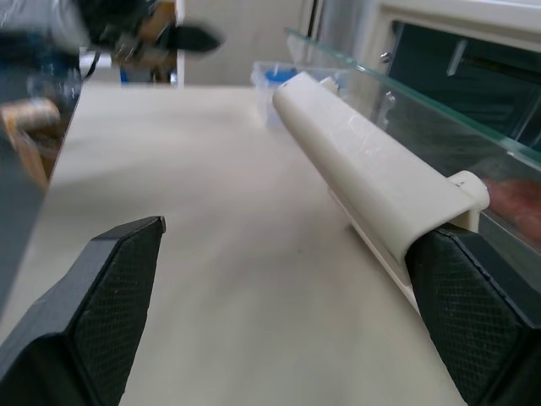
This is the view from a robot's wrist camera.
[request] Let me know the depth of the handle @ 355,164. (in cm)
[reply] 10.5 cm
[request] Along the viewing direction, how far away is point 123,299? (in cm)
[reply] 7.2 cm
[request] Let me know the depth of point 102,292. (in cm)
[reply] 6.4 cm
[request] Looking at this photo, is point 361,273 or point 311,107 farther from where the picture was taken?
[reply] point 361,273
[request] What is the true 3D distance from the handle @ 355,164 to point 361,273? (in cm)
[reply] 18.0 cm
